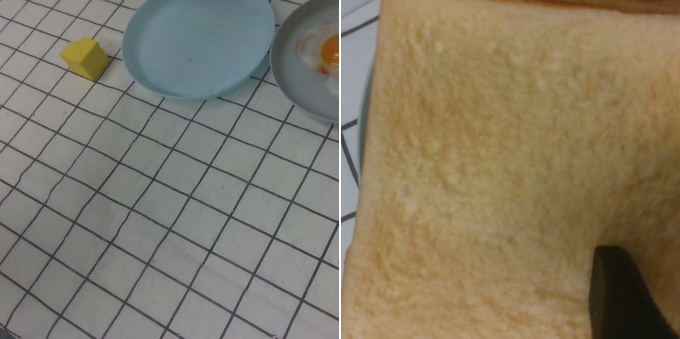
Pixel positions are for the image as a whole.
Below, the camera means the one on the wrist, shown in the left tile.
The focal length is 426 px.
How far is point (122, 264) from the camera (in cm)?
42.2
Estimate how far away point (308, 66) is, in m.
0.48
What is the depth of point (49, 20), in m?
0.60
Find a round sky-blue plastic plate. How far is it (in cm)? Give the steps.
Location: (198, 46)
Edges: (121, 50), (269, 50)
Apparent size = 269 − 121 = 148 px
Physical size ≈ 18.3 cm
Depth = focal length × physical size / apparent size = 426 × 18.3 / 148 = 52.7 cm
